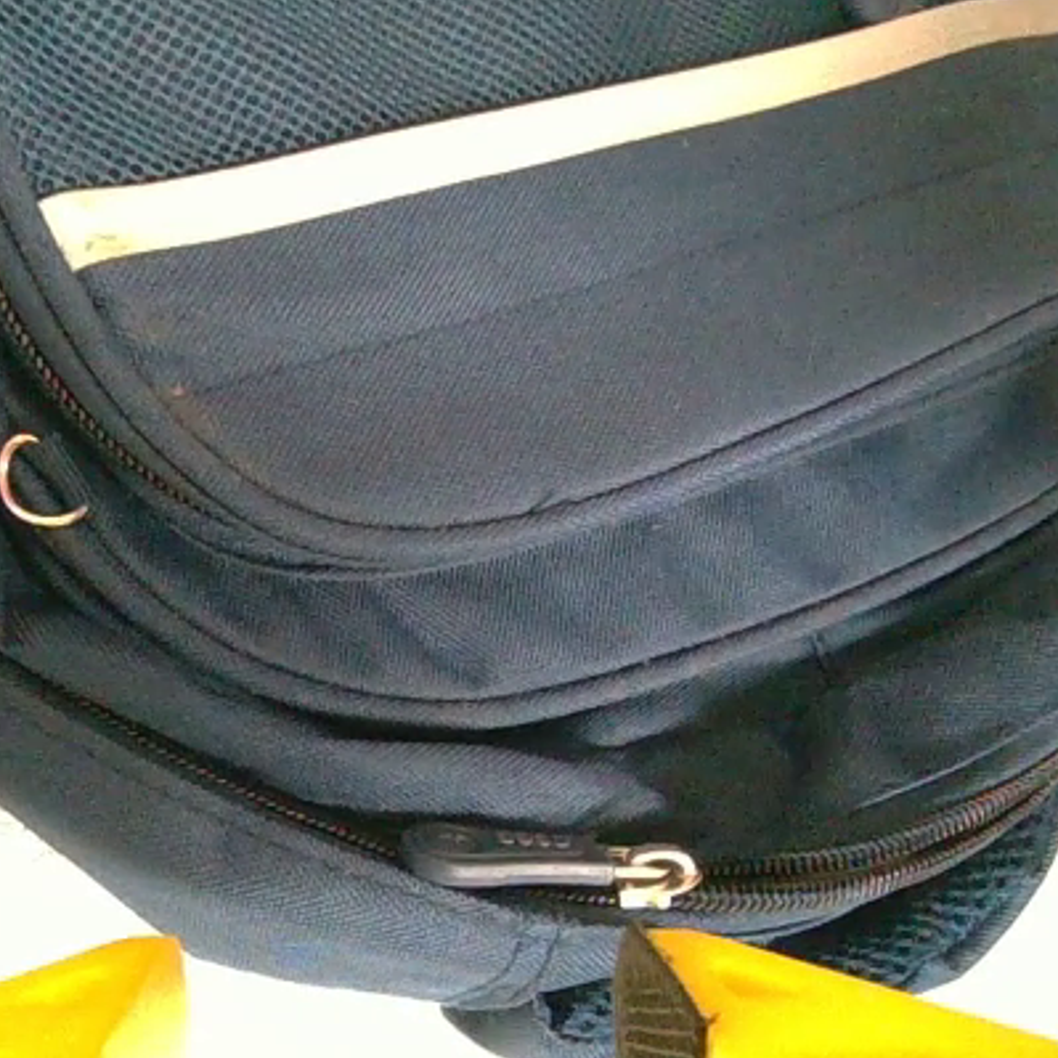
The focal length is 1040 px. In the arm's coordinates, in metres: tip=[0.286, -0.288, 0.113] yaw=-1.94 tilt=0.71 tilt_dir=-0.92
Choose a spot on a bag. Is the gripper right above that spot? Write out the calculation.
Bag: at (491, 465)
Going straight down, the gripper lands at: (260, 905)
Gap right in the image ~ 0.028 m
Gap up in the image ~ 0.059 m
Image right, in the arm's axes = (cos(yaw), sin(yaw)) = (cos(-1.94), sin(-1.94)) = (-0.361, -0.933)
Image up, in the arm's axes = (-sin(yaw), cos(yaw)) = (0.933, -0.361)
Move = gap right * image right + gap up * image up = 0.028 * (-0.361, -0.933) + 0.059 * (0.933, -0.361) = (0.045, -0.047) m
Goal = tip + move = (0.286, -0.288) + (0.045, -0.047) = (0.331, -0.335) m
Length of the move = sqrt(0.045**2 + (-0.047)**2) = 0.065 m
Lined up (within 0.02 m)? 0.065 >= 0.02, so no
